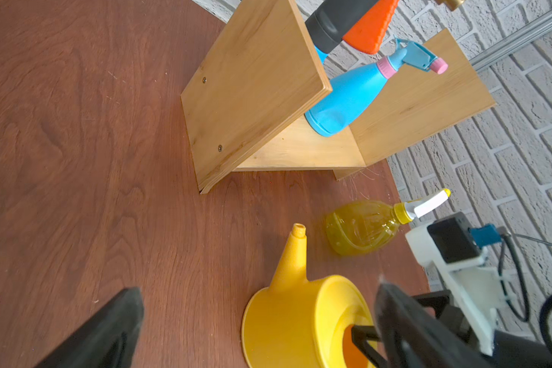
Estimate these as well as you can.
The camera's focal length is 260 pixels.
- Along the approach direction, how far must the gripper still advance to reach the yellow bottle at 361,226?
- 274 millimetres
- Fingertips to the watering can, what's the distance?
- 185 millimetres
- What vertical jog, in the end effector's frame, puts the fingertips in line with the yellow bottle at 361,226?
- down 218 millimetres
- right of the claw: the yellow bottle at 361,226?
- yep
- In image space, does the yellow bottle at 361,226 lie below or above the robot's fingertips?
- above
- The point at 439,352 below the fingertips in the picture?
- yep
